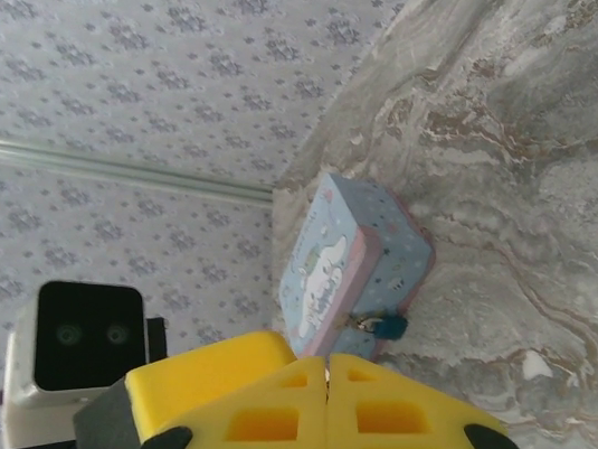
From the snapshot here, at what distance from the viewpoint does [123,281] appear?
30.60 inches

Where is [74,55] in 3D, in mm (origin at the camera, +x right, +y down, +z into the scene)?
(-311, -235, 612)

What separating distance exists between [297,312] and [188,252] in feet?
1.415

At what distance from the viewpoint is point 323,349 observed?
0.419 m

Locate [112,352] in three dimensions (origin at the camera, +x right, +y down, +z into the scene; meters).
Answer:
(-0.073, 0.050, 0.174)

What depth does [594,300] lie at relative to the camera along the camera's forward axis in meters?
0.245

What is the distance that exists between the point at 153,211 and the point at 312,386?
82.2 cm

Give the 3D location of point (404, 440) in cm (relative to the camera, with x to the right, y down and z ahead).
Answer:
(1.5, 3.0, 6.1)

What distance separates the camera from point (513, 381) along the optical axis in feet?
0.952

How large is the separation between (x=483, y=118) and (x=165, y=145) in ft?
1.977

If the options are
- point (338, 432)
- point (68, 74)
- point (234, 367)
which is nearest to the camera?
point (338, 432)

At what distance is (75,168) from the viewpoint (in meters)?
0.818

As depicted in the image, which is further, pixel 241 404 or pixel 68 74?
pixel 68 74

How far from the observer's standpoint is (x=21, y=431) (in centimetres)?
16.2

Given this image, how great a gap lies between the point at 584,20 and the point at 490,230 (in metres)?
0.155

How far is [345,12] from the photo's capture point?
21.46 inches

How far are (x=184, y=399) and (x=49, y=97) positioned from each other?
28.64 inches

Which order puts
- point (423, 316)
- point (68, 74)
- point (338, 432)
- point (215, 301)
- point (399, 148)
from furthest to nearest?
point (215, 301) > point (68, 74) > point (399, 148) > point (423, 316) > point (338, 432)

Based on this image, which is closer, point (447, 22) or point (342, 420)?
point (342, 420)

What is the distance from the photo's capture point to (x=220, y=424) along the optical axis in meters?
0.067

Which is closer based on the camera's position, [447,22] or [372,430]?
[372,430]

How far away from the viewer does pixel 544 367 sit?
10.59 inches

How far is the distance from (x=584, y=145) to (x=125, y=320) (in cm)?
27.8
